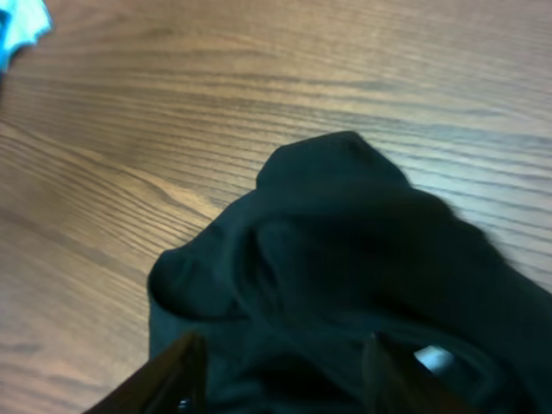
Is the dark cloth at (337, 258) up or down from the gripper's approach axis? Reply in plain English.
The gripper should go down.
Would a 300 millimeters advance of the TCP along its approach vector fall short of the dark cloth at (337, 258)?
no
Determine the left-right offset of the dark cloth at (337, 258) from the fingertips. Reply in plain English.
Probably 35 millimeters to the right.
